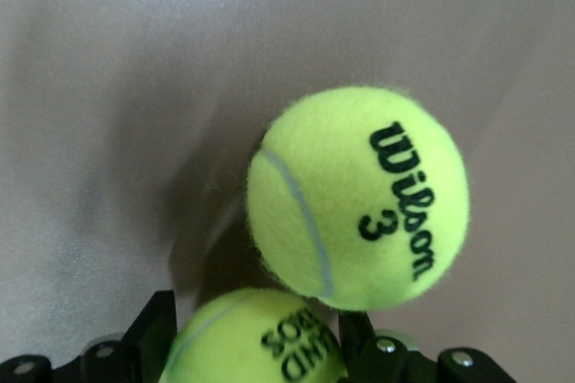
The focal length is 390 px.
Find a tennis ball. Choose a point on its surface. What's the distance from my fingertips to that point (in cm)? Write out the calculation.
Where the fingertips would meet: pixel (256, 306), depth ≈ 16.4 cm
Tennis ball: pixel (358, 201), depth ≈ 9.5 cm
Ahead = object depth - fingertip depth = 9.5 - 16.4 = -6.9 cm
Right of the fingertips ≈ 2.9 cm
Down from the fingertips ≈ -5.0 cm
Total distance = sqrt(ahead^2 + right^2 + down^2) = sqrt((-6.9)^2 + 2.9^2 + (-5.0)^2) = 9.0 cm
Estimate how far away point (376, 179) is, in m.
0.10
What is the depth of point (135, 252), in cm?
15.2
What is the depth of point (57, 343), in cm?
15.7
